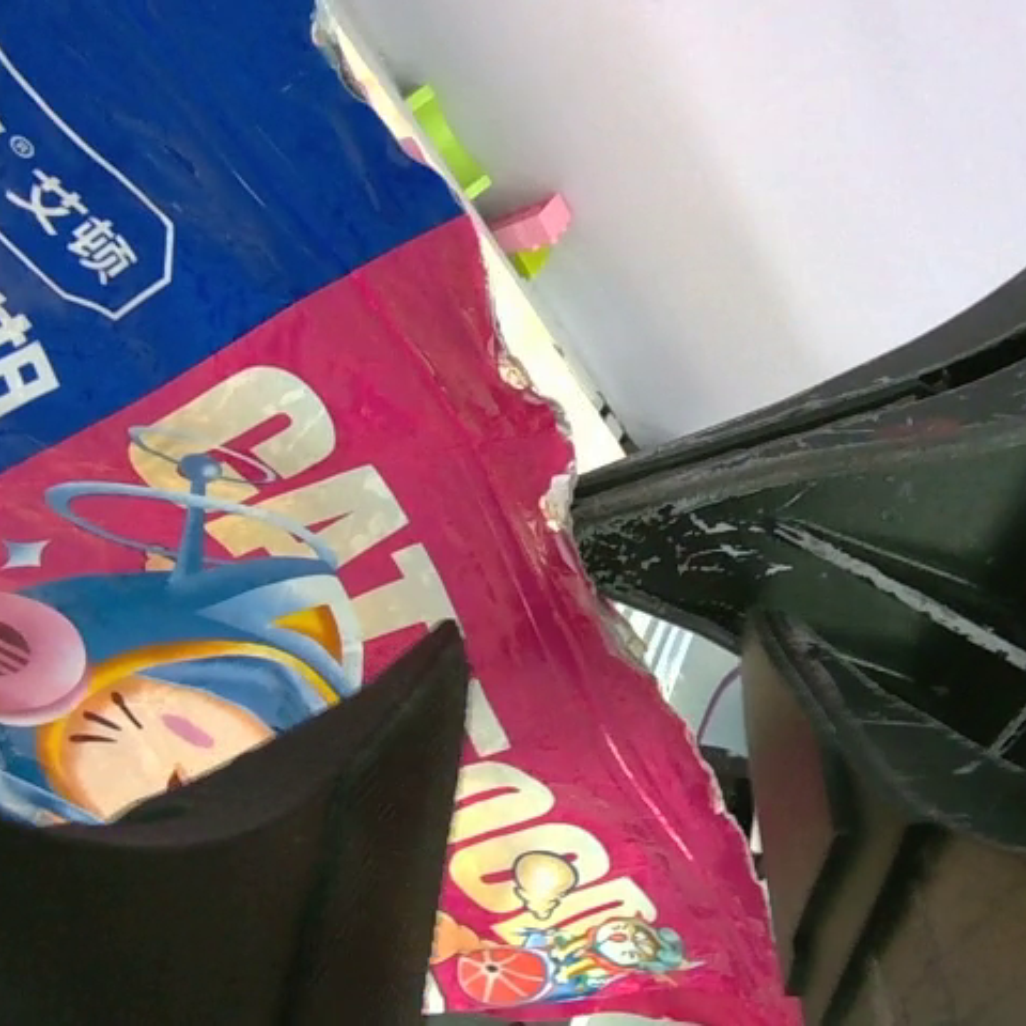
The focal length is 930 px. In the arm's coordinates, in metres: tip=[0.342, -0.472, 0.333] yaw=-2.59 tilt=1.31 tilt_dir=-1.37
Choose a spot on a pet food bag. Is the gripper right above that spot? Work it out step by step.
Pet food bag: pixel (125, 449)
Where the gripper would land: (530, 642)
Gap right in the picture ≈ -0.057 m
Gap up in the picture ≈ 0.027 m
Picture right, in the arm's axes = (cos(yaw), sin(yaw)) = (cos(-2.59), sin(-2.59)) = (-0.852, -0.524)
Picture up, in the arm's axes = (-sin(yaw), cos(yaw)) = (0.524, -0.852)
Move = gap right * picture right + gap up * picture up = -0.057 * (-0.852, -0.524) + 0.027 * (0.524, -0.852) = (0.063, 0.007) m
Goal = tip + move = (0.342, -0.472) + (0.063, 0.007) = (0.405, -0.465) m
Distance to move = sqrt(0.063^2 + 0.007^2) = 0.063 m
Lined up (within 0.02 m)? 0.063 >= 0.02, so no
